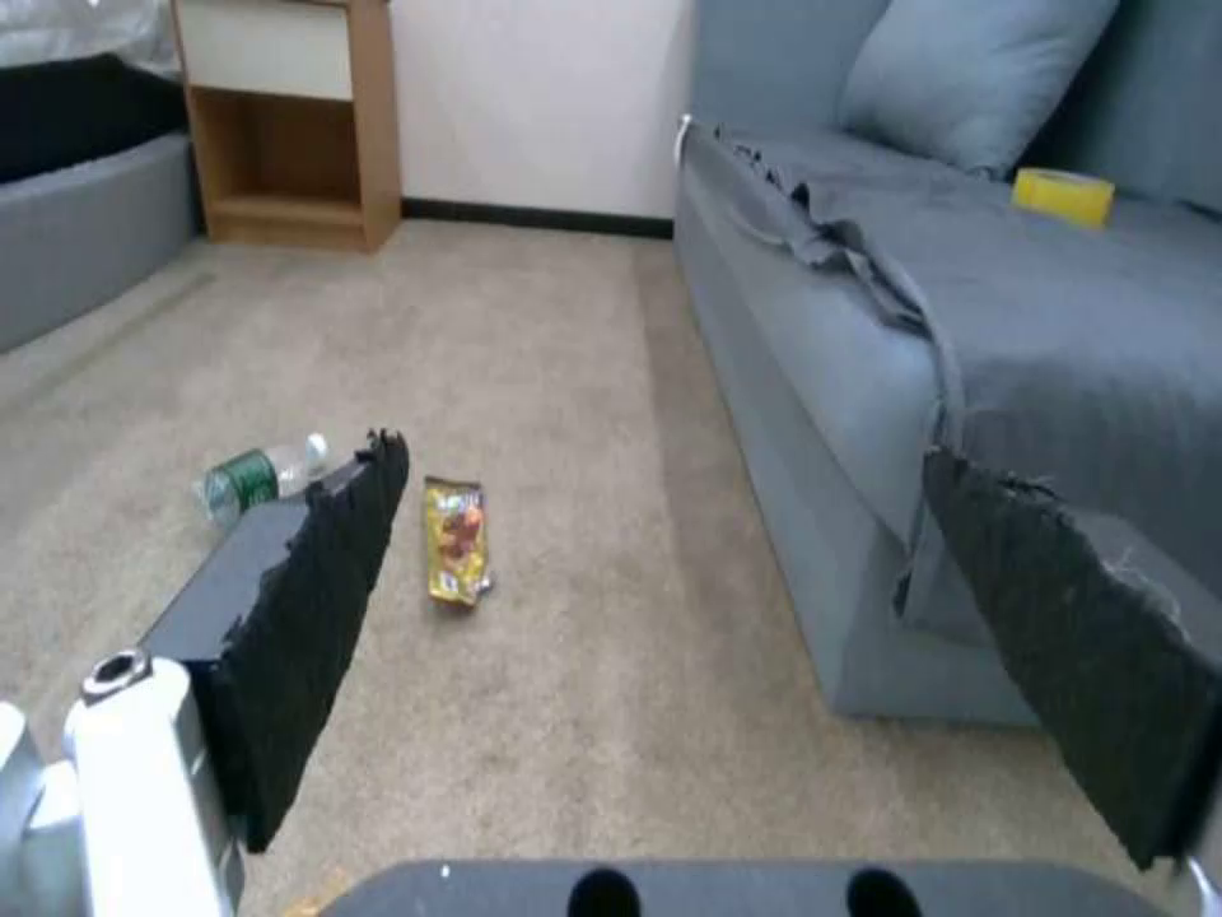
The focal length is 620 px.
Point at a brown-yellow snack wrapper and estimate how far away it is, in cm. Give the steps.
Location: (456, 524)
Edge pixels: (426, 543), (487, 540)
Span in pixels = √((487 − 426)² + (543 − 540)²) = 61 px
Actual span ≈ 7.2 cm
Depth = focal length × actual span / span in pixels = 620 × 7.2 / 61 = 73.2 cm
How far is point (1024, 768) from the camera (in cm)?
58.9
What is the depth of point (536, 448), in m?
0.950
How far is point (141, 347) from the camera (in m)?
1.087
